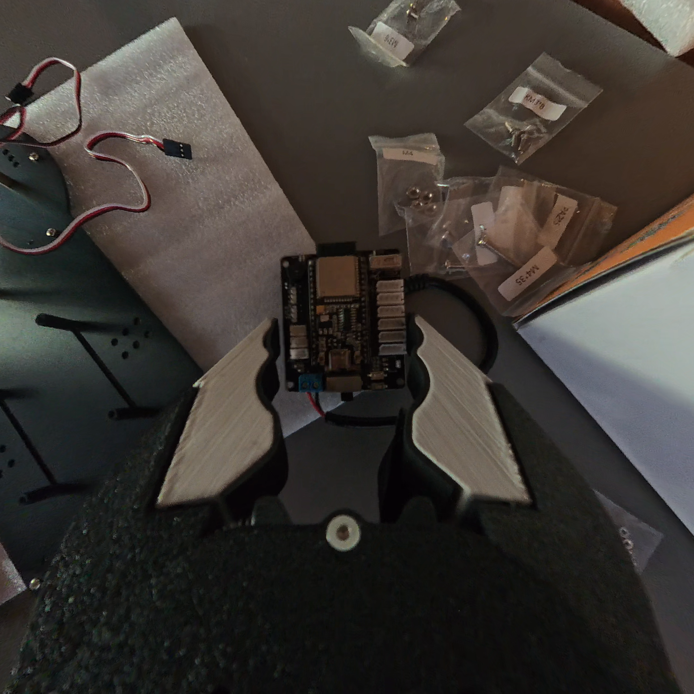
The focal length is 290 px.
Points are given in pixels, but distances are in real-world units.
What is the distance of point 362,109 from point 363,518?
228 mm

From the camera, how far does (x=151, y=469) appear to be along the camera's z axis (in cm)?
6.6

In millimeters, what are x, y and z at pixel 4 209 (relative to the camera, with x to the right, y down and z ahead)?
(-207, -83, 176)

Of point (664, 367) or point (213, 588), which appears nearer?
point (213, 588)

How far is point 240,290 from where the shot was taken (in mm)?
162

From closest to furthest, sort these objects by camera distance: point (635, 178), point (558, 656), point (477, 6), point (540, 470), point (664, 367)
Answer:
point (558, 656) → point (540, 470) → point (664, 367) → point (635, 178) → point (477, 6)

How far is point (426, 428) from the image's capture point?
0.076 metres

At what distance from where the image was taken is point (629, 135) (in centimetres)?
15.5

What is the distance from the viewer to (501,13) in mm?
175

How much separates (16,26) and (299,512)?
15.80 inches

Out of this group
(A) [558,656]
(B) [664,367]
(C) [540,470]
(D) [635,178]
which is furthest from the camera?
(D) [635,178]

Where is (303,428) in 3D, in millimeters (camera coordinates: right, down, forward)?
(-22, 42, 150)

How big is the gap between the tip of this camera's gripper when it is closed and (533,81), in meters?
0.174

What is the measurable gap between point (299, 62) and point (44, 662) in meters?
0.268

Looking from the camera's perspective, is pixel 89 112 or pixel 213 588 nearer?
pixel 213 588

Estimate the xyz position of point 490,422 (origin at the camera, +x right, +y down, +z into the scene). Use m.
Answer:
(0.038, 0.020, 0.078)

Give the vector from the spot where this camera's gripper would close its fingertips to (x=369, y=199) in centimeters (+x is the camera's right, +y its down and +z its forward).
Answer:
(1.4, -6.8, 1.3)

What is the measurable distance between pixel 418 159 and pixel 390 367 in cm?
11.6

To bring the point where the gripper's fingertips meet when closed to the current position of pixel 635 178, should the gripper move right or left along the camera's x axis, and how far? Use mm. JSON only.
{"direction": "right", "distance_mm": 151}

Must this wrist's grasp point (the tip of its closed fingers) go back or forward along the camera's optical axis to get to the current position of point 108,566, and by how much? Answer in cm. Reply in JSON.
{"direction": "back", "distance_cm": 10.2}

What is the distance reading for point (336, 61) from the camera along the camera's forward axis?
18.2 centimetres

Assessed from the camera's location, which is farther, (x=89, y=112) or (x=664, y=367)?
(x=89, y=112)

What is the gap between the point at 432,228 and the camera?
0.512 feet

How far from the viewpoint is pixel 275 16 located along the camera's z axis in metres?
0.193

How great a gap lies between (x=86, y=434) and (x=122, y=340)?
0.167ft

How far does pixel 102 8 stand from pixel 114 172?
0.144 meters

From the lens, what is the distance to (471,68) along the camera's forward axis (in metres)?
0.172
